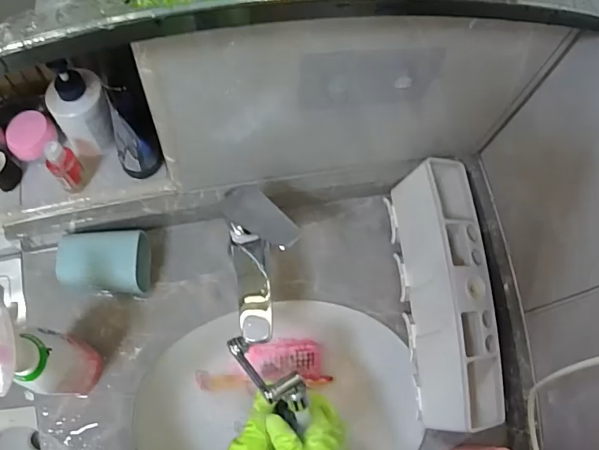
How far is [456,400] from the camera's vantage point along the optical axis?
1.585 ft

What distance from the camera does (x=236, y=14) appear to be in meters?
0.274

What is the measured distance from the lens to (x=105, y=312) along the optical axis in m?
0.564

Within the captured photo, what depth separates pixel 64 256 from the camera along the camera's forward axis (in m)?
0.521

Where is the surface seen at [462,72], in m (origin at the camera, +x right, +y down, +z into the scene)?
(0.165, -0.150, 0.445)

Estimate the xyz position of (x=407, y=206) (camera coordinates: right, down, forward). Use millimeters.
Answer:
(136, -24, 597)

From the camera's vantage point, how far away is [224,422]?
0.660 meters

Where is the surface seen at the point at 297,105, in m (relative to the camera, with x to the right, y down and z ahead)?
(0.000, -0.110, 0.442)

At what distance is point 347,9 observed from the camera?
0.968 ft

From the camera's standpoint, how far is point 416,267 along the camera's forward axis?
58.0cm

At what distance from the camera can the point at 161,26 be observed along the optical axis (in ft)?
0.861

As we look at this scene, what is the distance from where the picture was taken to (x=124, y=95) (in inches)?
18.12
